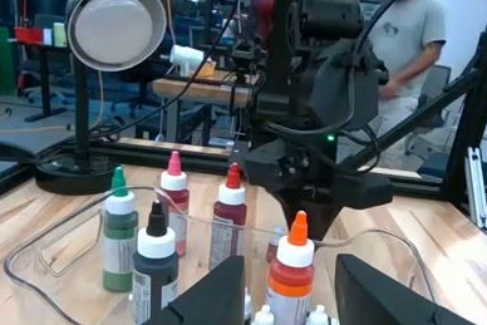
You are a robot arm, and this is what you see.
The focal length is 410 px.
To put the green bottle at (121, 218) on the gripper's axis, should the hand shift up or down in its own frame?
Down.
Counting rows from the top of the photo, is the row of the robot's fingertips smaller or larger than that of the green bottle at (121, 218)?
Larger.
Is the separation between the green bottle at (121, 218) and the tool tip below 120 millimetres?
No.
